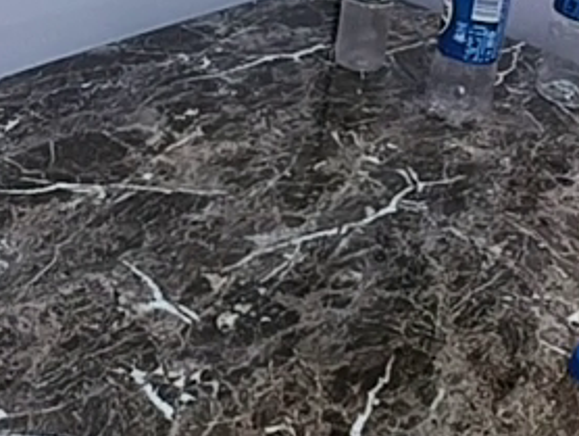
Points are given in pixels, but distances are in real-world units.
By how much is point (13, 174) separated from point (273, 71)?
0.296 m

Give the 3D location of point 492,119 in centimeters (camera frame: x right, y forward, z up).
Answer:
(19.6, 66.5, 9.2)

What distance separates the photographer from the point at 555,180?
583 millimetres

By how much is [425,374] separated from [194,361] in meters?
0.130

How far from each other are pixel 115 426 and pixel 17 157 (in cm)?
27.0

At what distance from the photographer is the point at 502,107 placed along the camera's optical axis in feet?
2.261

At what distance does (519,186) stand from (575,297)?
0.136 m

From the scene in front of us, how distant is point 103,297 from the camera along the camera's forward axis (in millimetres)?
422

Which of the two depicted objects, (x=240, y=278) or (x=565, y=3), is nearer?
(x=240, y=278)

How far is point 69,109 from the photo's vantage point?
0.605 m

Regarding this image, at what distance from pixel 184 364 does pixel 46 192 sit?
19.0 centimetres

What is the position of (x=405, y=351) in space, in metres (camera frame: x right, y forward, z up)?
(0.067, 0.412, -0.079)

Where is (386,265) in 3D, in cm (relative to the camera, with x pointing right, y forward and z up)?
(6.4, 47.4, -3.2)

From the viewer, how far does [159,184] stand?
20.75 inches

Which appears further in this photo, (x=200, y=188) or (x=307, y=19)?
(x=307, y=19)

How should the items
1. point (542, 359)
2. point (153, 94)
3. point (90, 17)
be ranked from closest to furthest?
point (542, 359) < point (153, 94) < point (90, 17)

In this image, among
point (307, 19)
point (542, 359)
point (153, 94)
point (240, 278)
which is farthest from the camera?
point (307, 19)

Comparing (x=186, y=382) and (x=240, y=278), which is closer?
(x=186, y=382)

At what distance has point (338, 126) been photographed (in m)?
0.626

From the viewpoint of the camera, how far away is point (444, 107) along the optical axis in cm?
65.4

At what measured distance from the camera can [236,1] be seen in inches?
35.75

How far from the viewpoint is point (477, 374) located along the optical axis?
1.313 feet

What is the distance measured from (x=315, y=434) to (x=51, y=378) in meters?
0.142
